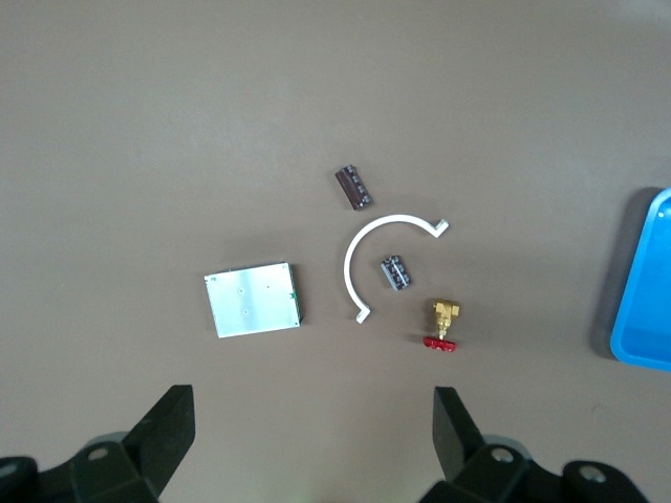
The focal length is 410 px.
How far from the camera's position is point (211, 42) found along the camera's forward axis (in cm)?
59.1

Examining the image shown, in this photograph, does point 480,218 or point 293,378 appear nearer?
point 480,218

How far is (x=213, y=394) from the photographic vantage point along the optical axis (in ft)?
2.220

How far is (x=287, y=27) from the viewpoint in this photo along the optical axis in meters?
0.582

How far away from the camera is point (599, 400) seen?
639mm

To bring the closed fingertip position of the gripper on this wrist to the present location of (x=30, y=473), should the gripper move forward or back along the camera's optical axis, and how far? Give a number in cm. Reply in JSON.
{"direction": "back", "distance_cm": 6.6}

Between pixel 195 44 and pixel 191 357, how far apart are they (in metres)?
0.487

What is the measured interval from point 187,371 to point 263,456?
19.5 cm

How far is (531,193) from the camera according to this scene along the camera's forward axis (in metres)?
0.597

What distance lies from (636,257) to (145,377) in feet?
2.565

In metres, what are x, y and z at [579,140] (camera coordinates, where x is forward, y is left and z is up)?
(0.581, -0.347, 0.166)

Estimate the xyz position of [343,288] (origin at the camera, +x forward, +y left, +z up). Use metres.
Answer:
(0.636, -0.007, -0.051)

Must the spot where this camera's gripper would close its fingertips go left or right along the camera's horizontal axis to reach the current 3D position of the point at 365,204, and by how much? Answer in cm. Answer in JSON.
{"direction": "right", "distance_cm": 4.9}

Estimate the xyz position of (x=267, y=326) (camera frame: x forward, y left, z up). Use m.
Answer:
(0.614, 0.107, -0.106)

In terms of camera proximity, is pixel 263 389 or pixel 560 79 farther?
pixel 263 389

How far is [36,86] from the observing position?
2.020 ft

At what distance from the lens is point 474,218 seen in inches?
23.92

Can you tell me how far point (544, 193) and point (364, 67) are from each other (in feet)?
1.055

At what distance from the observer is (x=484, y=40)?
569 millimetres

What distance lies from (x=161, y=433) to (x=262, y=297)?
1.601ft

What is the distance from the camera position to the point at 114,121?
2.024 feet

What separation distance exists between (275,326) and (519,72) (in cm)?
51.0

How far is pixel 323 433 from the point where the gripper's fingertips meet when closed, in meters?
0.563

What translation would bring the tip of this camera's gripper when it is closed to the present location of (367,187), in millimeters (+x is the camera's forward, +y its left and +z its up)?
(446, -53, 166)

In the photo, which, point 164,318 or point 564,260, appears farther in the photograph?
point 164,318
